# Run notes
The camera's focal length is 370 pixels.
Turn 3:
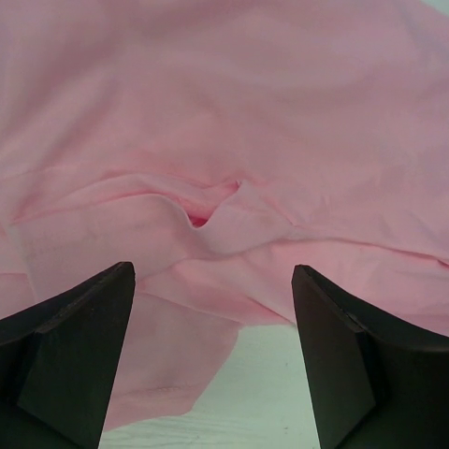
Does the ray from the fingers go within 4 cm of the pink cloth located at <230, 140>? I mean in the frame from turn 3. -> yep
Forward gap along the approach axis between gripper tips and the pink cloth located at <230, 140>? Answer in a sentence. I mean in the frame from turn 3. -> Projected onto the approach axis, the distance from the fingertips to the pink cloth located at <230, 140> comes to 11.1 cm.
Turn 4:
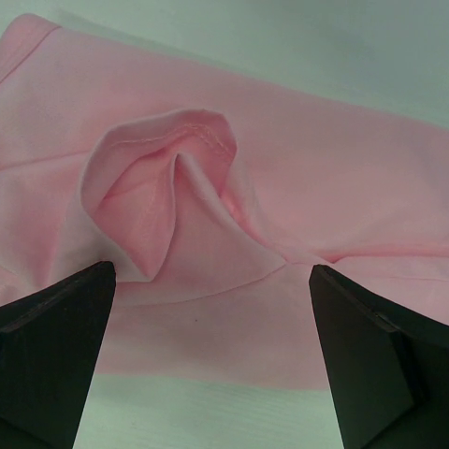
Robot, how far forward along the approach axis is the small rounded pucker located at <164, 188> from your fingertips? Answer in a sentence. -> In the gripper's forward direction, the gap from the tips to the small rounded pucker located at <164, 188> measures 4.5 cm.
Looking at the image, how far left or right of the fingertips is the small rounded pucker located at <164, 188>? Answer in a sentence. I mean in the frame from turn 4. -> For the fingers to line up with the small rounded pucker located at <164, 188>, the hand should shift 2.4 cm left.
